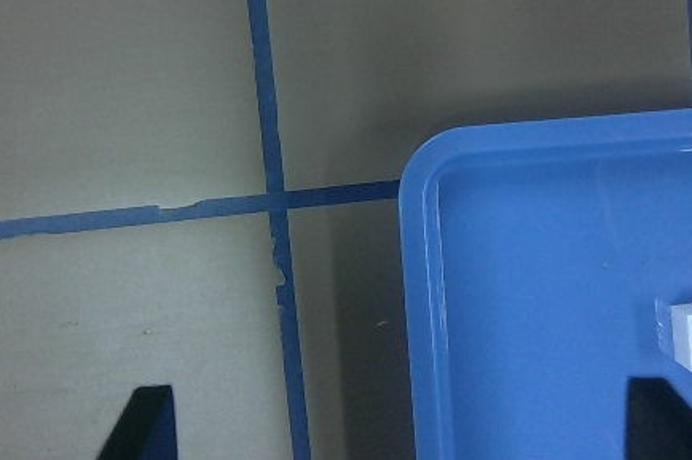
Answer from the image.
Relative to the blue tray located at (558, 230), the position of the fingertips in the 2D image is lower.
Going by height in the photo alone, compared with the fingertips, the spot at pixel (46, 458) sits lower.
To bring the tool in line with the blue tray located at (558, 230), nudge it right.
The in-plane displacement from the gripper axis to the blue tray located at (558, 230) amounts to 10.8 cm right and 2.4 cm down.
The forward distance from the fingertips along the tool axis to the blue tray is 24.9 cm.
